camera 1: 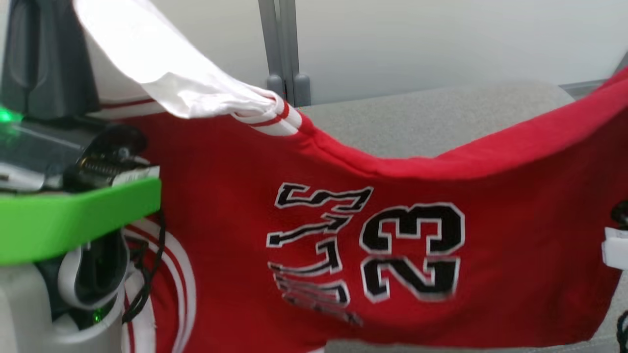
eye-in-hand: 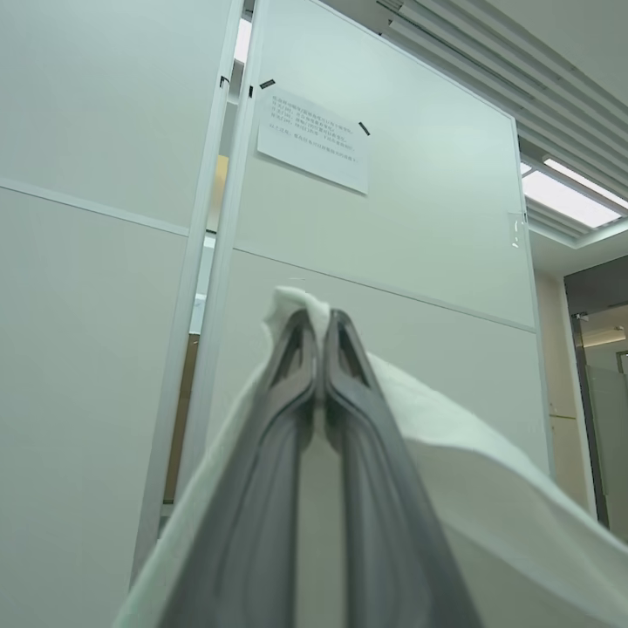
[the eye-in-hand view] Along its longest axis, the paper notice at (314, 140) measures 31.1 cm.
